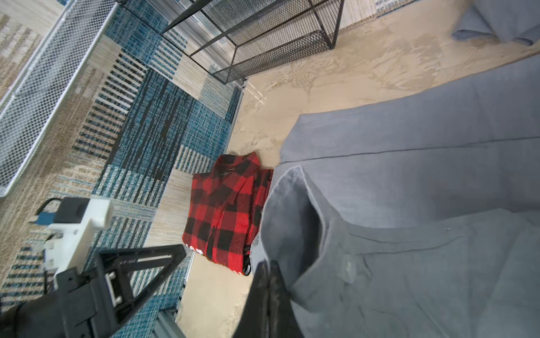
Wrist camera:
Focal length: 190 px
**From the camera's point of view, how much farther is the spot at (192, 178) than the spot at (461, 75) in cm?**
28.5 cm

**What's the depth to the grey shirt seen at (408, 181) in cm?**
26.4 cm

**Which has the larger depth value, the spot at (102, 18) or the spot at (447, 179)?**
the spot at (102, 18)

